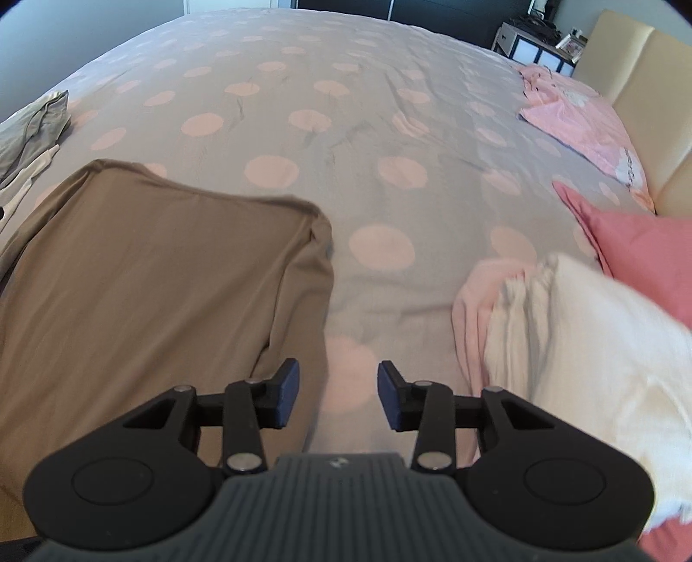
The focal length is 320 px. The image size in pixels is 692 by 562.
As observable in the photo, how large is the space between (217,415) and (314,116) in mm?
501

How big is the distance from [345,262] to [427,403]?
0.821 feet

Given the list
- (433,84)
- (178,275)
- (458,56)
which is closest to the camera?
(178,275)

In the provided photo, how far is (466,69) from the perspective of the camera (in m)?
0.764

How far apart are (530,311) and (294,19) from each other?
1286 mm

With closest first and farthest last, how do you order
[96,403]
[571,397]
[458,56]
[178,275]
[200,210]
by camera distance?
[571,397] < [96,403] < [178,275] < [200,210] < [458,56]

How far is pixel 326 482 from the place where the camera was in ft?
0.163

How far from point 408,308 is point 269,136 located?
0.321m

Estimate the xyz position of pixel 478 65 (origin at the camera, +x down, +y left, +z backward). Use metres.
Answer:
(-0.747, -0.454, -0.818)

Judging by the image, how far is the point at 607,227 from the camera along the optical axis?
38.7 cm

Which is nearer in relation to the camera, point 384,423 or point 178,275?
point 384,423

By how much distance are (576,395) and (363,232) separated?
26.3 cm

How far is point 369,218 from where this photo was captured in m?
0.360

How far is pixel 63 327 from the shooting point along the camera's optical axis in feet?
0.796

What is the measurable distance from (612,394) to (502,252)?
24.1 centimetres

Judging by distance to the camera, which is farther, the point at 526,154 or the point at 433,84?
the point at 433,84

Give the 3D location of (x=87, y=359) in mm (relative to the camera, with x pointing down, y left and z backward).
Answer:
(65, 241, -233)

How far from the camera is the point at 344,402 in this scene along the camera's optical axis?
0.252 m

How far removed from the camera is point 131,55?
0.684 meters

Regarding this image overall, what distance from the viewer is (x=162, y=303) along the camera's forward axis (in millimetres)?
275

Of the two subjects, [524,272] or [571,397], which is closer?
[571,397]

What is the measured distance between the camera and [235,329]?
273mm

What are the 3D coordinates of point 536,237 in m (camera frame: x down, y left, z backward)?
(-0.074, -0.268, -0.387)
